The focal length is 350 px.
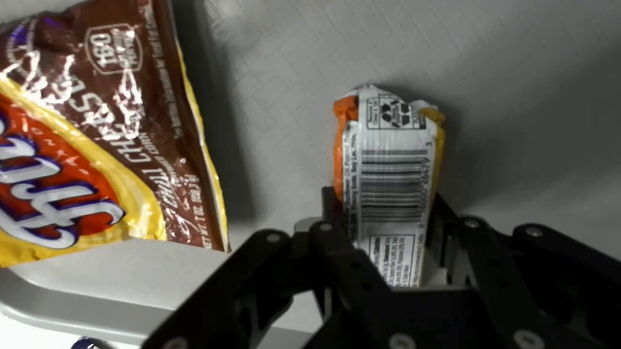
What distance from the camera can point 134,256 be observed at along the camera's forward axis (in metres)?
0.213

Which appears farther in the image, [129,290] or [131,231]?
[129,290]

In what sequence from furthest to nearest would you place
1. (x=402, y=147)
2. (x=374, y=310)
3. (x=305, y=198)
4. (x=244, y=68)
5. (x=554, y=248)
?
(x=305, y=198)
(x=244, y=68)
(x=402, y=147)
(x=554, y=248)
(x=374, y=310)

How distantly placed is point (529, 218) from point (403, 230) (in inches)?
2.78

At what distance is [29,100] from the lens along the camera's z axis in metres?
0.141

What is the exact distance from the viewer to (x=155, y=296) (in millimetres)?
227

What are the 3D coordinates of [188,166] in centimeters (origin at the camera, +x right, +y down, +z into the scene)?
(-5.5, -0.2, 15.6)

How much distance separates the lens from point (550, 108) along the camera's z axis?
0.148 m

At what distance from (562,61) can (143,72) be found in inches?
6.46

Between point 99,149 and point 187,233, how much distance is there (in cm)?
5.6

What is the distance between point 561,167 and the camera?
159 millimetres

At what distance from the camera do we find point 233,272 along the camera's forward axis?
0.101 metres

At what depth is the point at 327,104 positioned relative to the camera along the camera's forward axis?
0.517 feet

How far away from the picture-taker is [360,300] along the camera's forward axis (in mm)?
81

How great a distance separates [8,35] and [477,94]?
187 mm

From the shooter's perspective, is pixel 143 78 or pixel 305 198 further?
pixel 305 198

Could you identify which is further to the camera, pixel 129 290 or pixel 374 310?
pixel 129 290

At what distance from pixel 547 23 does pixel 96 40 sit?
17.1 centimetres

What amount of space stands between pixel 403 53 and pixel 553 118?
0.228ft

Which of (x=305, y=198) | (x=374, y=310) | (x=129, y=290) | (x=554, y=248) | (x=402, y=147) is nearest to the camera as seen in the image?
(x=374, y=310)

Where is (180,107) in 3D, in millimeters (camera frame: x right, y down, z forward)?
(-55, -26, 146)

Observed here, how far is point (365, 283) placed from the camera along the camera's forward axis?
3.46 inches

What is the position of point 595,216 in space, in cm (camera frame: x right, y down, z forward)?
(13.3, 2.2, 16.8)
